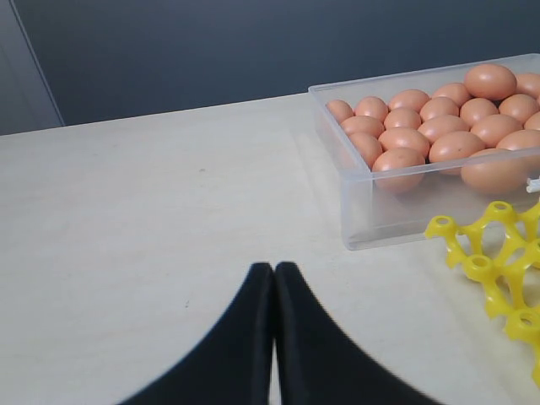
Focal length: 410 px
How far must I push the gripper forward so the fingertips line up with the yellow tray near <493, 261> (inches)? That'd be 6.0 inches.
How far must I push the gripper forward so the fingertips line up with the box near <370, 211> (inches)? That'd be 8.5 inches.
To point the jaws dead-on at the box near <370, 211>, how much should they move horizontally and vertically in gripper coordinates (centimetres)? You'd move 8.4 centimetres right and 7.1 centimetres down.
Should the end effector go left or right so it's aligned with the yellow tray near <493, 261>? My answer: right.
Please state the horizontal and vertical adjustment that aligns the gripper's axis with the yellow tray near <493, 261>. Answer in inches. Move 6.1 inches right and 3.2 inches down.
